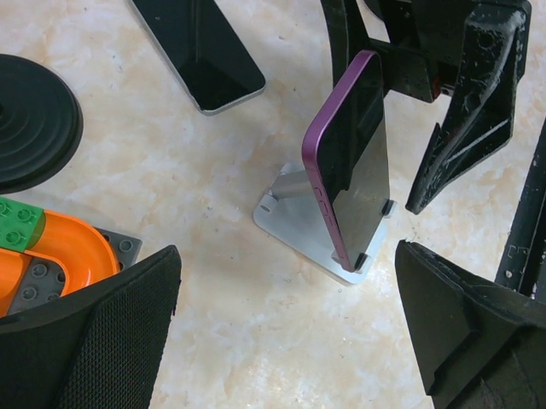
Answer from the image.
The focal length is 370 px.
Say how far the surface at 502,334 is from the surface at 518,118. Best guess: 42.8 cm.
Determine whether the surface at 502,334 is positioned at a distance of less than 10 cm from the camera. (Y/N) Y
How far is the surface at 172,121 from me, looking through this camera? Approximately 32.5 cm.
